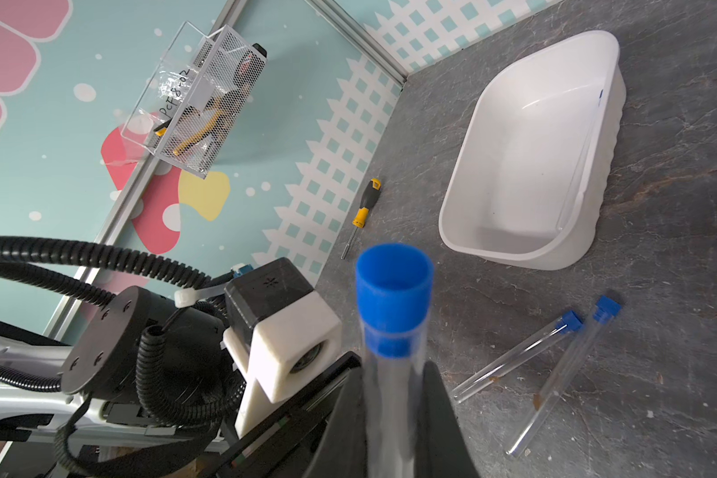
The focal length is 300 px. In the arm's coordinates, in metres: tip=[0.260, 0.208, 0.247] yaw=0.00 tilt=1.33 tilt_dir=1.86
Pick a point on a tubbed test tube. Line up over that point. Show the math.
Tubbed test tube: pixel (607, 308)
Going straight down, the gripper lands at: (638, 461)
Gap right in the image ~ 0.027 m, ignoring height (the point only appears left of the landing spot because of the viewpoint)
Gap up in the image ~ 0.093 m
Image right, in the arm's axes = (cos(yaw), sin(yaw)) = (cos(0.00), sin(0.00)) = (1.000, 0.000)
Image up, in the arm's axes = (-sin(yaw), cos(yaw)) = (0.000, 1.000)
Move = gap right * image right + gap up * image up = 0.027 * (1.000, 0.000) + 0.093 * (0.000, 1.000) = (0.027, 0.093) m
Goal = tip + move = (0.260, 0.208) + (0.027, 0.093) = (0.287, 0.301) m
Distance to move = sqrt(0.027**2 + 0.093**2) = 0.097 m
Lined up to begin with (within 0.02 m)? 0.097 >= 0.02, so no
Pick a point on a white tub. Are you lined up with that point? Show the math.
White tub: pixel (527, 184)
Going straight down, the gripper lands at: (638, 461)
Gap right in the image ~ 0.008 m, ignoring height (the point only appears left of the landing spot because of the viewpoint)
Gap up in the image ~ 0.260 m
Image right, in the arm's axes = (cos(yaw), sin(yaw)) = (cos(0.00), sin(0.00)) = (1.000, 0.000)
Image up, in the arm's axes = (-sin(yaw), cos(yaw)) = (0.000, 1.000)
Move = gap right * image right + gap up * image up = 0.008 * (1.000, 0.000) + 0.260 * (0.000, 1.000) = (0.008, 0.260) m
Goal = tip + move = (0.260, 0.208) + (0.008, 0.260) = (0.268, 0.468) m
Distance to move = sqrt(0.008**2 + 0.260**2) = 0.260 m
Lined up (within 0.02 m)? 0.260 >= 0.02, so no
